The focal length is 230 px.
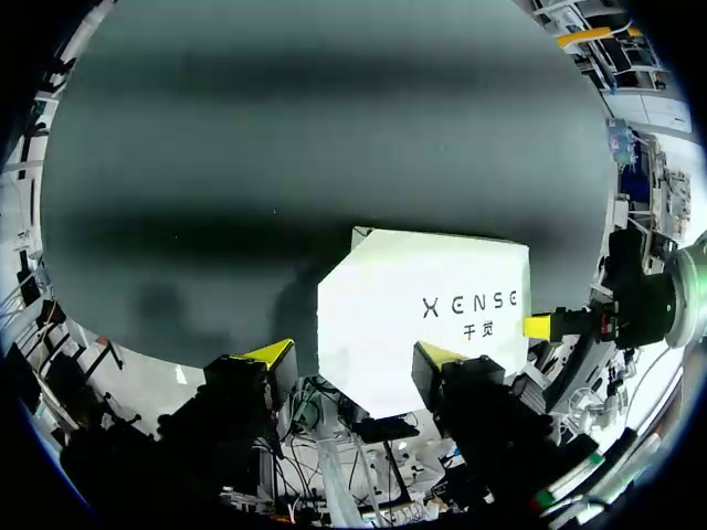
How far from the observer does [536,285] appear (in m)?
0.297

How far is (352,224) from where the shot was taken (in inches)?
8.10

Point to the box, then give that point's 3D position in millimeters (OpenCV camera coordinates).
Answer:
[420,320], at (48, 45, 165)

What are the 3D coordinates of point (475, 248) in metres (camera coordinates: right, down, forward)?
(0.109, -0.010, 0.192)

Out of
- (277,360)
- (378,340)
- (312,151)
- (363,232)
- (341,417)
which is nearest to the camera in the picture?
(277,360)

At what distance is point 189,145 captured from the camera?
5.93 inches

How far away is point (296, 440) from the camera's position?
2.982 feet

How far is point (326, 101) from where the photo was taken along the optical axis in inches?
6.63

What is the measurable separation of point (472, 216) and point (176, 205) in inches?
11.79

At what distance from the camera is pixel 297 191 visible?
18.7cm

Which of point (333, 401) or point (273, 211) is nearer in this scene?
point (273, 211)

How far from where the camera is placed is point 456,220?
22.8 cm

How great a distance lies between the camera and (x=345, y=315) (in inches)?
5.89

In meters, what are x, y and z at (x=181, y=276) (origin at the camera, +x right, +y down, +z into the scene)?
(-0.169, 0.016, 0.181)

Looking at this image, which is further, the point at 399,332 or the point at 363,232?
the point at 363,232

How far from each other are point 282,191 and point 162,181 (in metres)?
0.122

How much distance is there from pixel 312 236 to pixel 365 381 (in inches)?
4.95

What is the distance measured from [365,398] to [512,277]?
18.3cm
